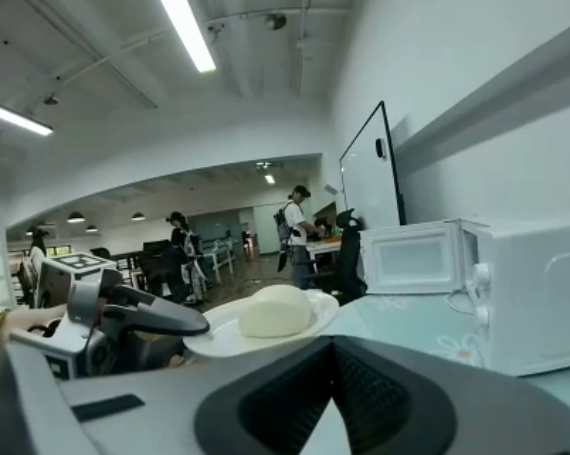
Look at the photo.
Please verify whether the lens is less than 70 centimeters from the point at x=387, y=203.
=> No.
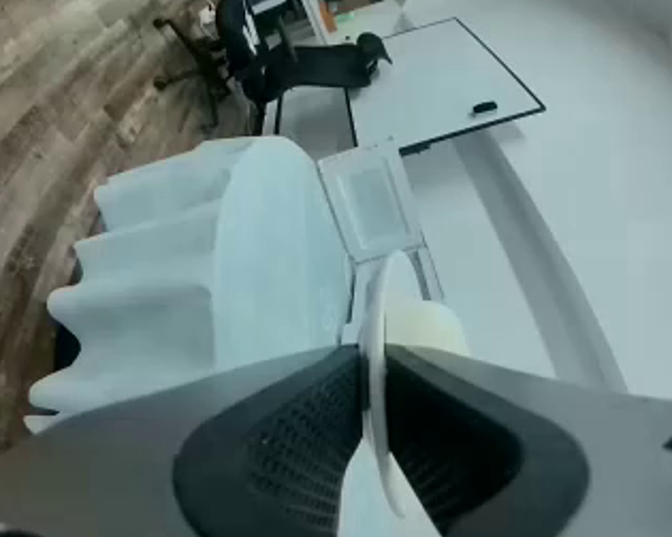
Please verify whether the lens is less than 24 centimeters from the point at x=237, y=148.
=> No.
